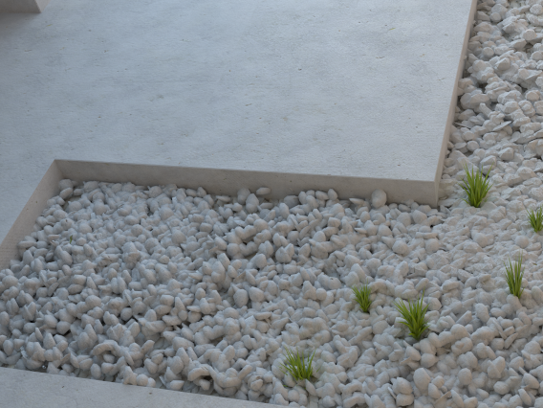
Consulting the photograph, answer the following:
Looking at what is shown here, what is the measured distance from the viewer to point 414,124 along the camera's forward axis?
2474mm

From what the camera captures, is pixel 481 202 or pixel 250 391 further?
pixel 481 202

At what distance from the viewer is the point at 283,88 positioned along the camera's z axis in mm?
2715

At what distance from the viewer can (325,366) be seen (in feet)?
6.71

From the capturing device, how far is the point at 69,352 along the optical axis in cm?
224

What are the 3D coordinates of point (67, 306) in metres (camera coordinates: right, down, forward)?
(-0.55, 0.27, 2.30)

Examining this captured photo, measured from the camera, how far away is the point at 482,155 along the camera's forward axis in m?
2.44

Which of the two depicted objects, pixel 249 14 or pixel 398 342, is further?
pixel 249 14

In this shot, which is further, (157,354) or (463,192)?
(463,192)

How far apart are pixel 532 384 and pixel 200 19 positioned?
183 centimetres

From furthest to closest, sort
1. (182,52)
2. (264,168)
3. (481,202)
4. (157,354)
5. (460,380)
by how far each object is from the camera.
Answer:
(182,52), (264,168), (481,202), (157,354), (460,380)

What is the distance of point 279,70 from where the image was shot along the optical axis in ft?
9.14

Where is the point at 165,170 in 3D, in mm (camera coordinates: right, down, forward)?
(-318, -99, 2583)

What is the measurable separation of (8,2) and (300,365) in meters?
2.06

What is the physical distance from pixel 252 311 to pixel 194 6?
140 cm

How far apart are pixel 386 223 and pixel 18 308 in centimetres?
104

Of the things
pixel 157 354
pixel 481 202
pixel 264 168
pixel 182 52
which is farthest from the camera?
pixel 182 52

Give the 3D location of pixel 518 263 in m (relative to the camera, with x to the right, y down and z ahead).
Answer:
(0.59, 0.14, 1.97)

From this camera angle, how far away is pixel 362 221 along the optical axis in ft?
7.66

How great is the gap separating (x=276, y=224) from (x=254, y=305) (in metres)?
0.25

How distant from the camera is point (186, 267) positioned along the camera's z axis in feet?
7.78

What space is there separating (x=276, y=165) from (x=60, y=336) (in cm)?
76

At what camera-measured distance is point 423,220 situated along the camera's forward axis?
2.30 metres
